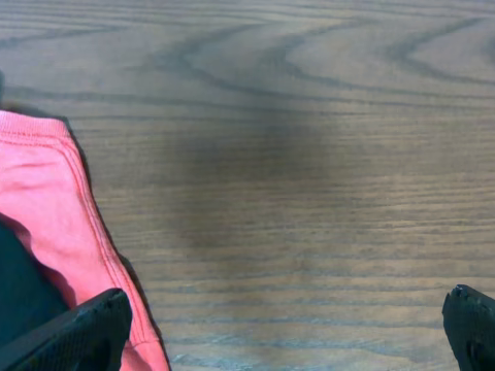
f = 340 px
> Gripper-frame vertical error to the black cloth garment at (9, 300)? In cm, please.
Down by 7.9 cm.
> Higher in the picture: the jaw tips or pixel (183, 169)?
Pixel (183, 169).
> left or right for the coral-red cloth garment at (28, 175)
Left.
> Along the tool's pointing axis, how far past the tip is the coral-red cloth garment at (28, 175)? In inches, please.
Approx. 5.5 in.
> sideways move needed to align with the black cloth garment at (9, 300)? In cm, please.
Left by 16.9 cm.
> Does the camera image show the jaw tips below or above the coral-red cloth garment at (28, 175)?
Below.
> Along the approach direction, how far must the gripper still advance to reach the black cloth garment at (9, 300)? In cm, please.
Approx. 8.0 cm.
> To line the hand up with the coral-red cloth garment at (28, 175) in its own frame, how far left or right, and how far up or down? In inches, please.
Left by 7.2 in, down by 0.9 in.
